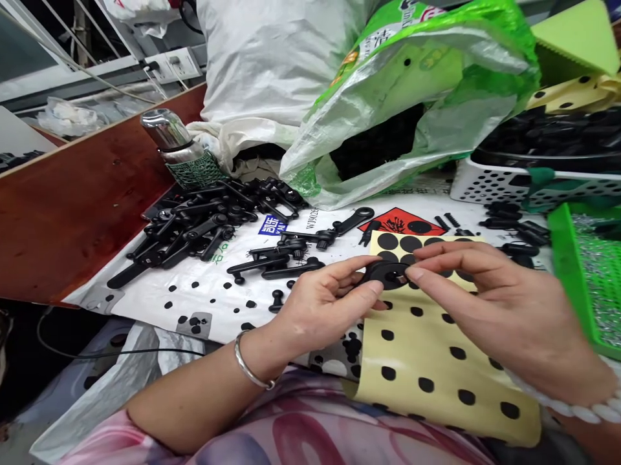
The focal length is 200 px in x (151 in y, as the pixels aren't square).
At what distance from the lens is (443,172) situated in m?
0.46

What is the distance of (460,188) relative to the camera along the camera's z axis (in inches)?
14.97

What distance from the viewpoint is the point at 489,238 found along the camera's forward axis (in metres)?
0.34

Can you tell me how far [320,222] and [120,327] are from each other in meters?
0.76

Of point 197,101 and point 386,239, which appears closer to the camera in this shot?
point 386,239

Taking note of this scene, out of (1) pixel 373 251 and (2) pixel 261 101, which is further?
(2) pixel 261 101

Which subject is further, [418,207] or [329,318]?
[418,207]

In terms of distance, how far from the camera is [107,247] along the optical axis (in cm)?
31.6

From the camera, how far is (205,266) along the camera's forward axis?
1.078 feet

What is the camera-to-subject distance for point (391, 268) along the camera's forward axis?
19.7cm

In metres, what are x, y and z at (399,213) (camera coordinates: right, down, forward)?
(0.155, -0.045, 0.390)

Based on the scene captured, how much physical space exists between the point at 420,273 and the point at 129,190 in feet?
1.62

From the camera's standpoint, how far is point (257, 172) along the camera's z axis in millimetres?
553

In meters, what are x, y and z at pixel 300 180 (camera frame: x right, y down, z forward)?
(-0.020, -0.121, 0.354)

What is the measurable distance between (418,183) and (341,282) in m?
0.36

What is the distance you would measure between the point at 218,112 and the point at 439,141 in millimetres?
474

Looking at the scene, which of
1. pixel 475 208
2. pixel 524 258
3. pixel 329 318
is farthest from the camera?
pixel 475 208

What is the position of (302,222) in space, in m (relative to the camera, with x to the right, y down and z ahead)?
(-0.017, -0.025, 0.390)

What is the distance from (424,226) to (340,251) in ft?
0.49

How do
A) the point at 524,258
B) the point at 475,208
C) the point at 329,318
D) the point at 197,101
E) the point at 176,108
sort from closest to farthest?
the point at 329,318, the point at 524,258, the point at 475,208, the point at 176,108, the point at 197,101

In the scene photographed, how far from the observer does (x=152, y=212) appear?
399 mm

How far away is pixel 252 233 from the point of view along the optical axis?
381mm

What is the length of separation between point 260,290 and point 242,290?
29 millimetres
